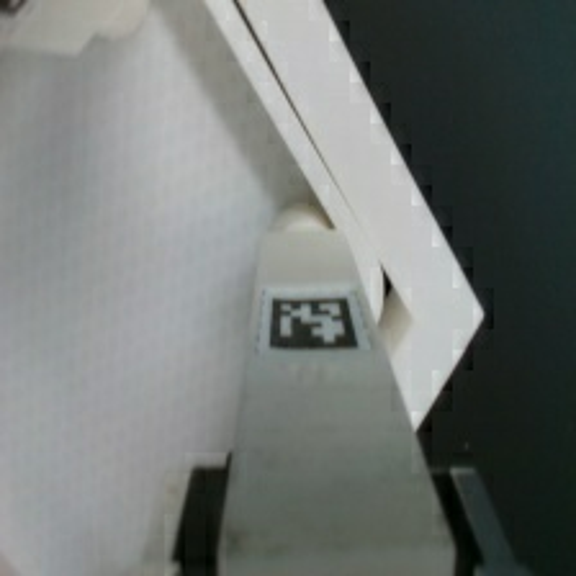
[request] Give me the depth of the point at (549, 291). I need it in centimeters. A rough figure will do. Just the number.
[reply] 18
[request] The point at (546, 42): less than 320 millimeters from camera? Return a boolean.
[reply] true
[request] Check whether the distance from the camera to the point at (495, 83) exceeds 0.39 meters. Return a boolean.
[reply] false
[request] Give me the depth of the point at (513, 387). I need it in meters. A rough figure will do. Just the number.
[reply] 0.19
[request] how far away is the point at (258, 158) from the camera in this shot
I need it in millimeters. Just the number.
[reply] 170
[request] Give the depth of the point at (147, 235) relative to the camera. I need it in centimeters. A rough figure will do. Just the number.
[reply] 17
